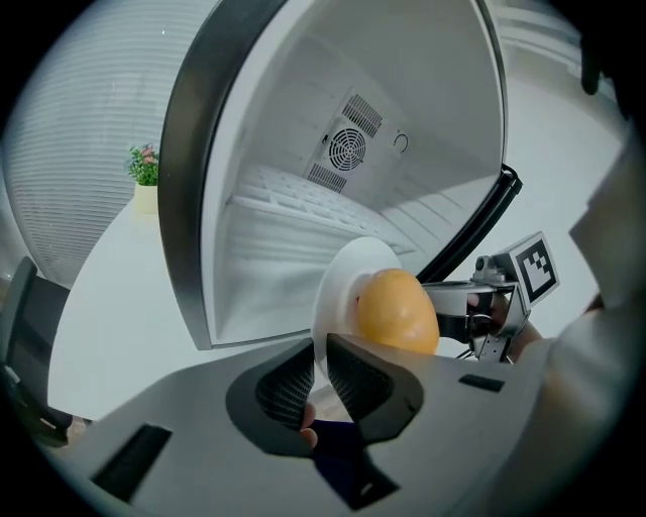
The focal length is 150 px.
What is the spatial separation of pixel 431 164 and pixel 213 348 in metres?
0.54

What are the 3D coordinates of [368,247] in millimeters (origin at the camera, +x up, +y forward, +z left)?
(10, 139, -43)

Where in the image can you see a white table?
(121, 294)

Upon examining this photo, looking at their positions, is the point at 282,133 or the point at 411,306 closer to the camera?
the point at 411,306

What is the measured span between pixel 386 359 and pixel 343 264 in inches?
3.06

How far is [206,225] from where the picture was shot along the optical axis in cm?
6.4

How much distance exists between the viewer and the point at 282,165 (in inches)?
9.30

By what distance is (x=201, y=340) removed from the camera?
13.5cm

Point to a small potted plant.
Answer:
(144, 176)

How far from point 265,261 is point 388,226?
266 millimetres

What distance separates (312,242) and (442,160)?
14.78 inches

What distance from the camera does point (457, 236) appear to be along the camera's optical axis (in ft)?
0.82

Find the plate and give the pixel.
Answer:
(349, 272)

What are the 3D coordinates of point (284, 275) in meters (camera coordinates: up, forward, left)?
(-0.034, 0.295, 0.076)

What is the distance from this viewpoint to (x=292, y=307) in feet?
0.82

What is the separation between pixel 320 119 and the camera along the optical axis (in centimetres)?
20.2

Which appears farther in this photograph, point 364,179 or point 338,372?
point 364,179

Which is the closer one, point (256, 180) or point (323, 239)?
point (256, 180)

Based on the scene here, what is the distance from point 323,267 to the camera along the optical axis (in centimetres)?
38.0

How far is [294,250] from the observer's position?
369mm
